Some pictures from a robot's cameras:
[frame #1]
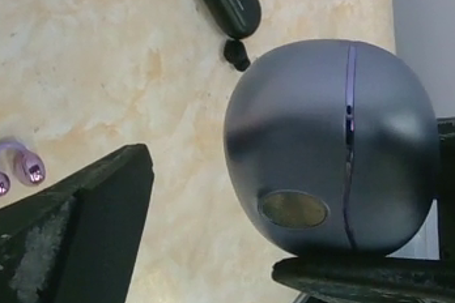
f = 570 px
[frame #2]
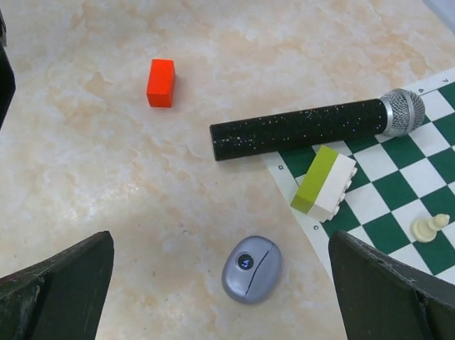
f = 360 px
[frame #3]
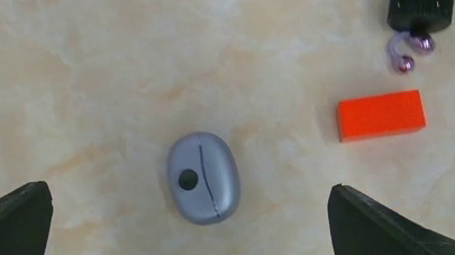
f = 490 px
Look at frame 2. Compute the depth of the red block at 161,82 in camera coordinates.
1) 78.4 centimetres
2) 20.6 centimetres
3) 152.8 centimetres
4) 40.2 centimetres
4) 40.2 centimetres
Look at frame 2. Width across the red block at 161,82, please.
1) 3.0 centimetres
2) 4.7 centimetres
1) 3.0 centimetres
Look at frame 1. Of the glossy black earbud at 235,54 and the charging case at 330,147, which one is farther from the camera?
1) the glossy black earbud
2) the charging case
1) the glossy black earbud
